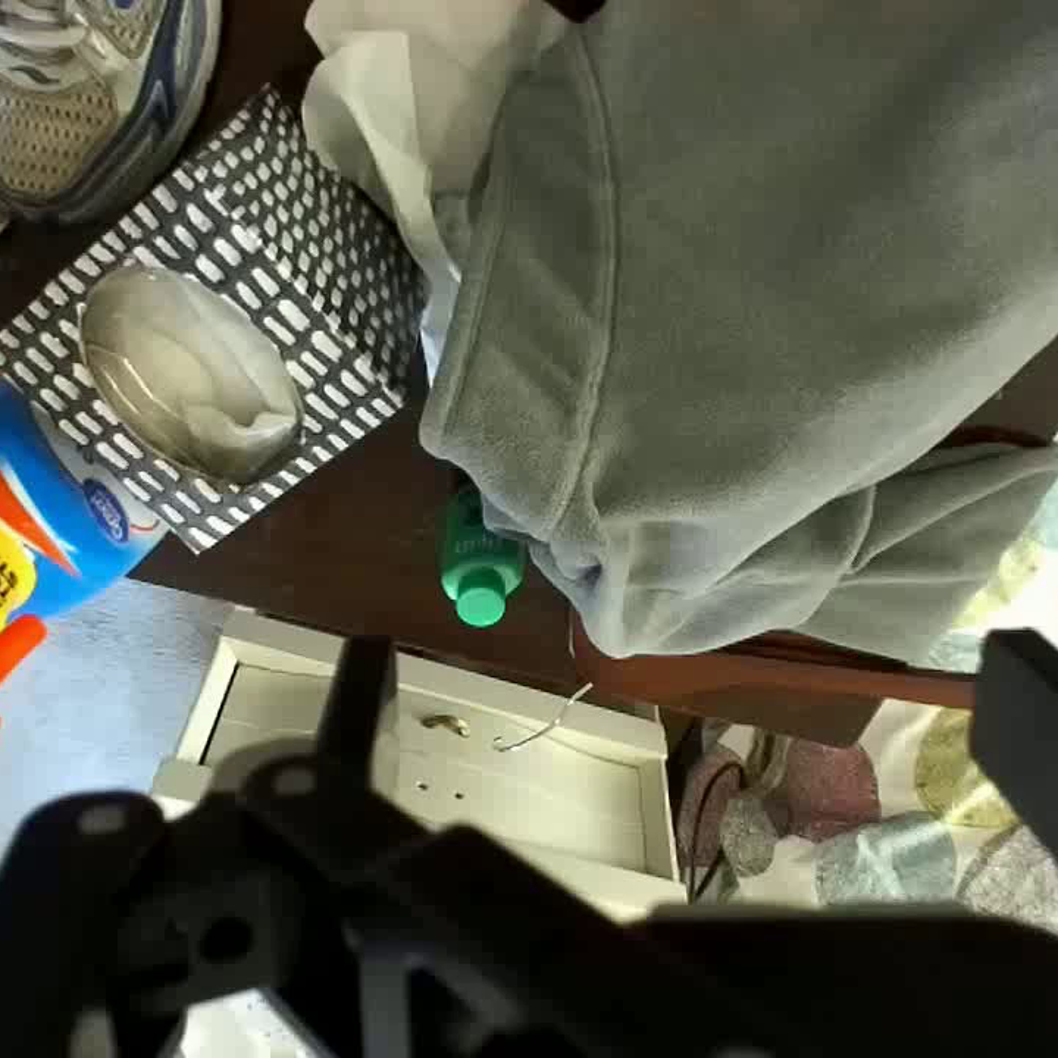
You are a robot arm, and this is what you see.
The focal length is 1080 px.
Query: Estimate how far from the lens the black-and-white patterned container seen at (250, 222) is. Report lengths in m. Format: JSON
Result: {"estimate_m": 0.373}
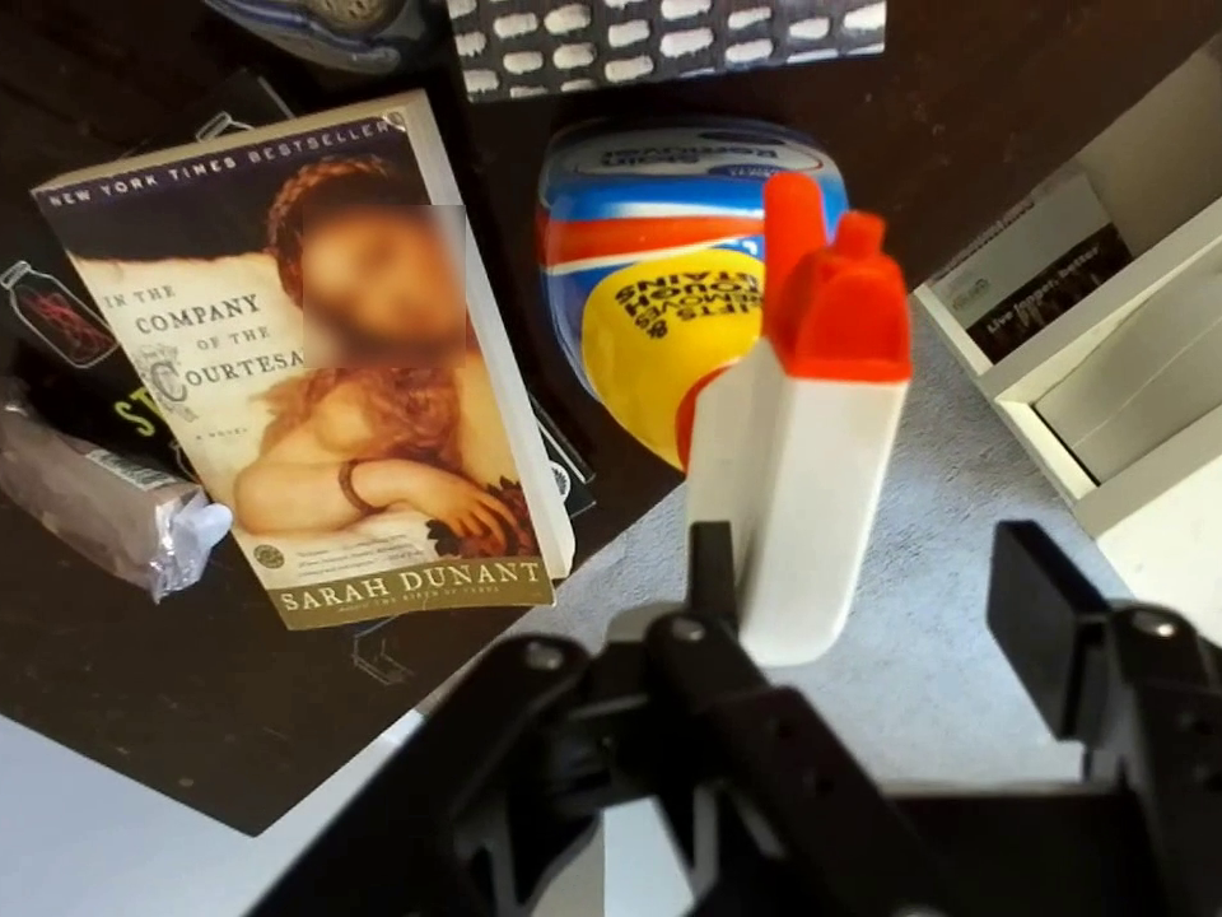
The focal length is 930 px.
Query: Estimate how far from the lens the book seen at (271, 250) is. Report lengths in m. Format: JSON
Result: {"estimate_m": 0.326}
